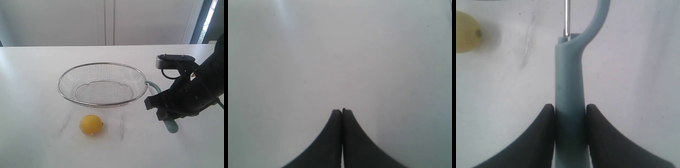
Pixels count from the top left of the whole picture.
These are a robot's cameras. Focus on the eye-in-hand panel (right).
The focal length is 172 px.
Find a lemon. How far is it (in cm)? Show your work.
Location: (466, 31)
Opposite edges: (469, 15), (469, 51)
Size in the image = 51 - 15 = 36 px
True size ~ 4.8 cm
Distance = focal length * true size / size in the image = 172 * 4.8 / 36 = 22.9 cm
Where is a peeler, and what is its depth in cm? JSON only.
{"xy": [569, 80], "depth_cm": 10.9}
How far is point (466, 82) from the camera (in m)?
0.28
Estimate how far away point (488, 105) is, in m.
0.27
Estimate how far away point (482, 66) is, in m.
0.27
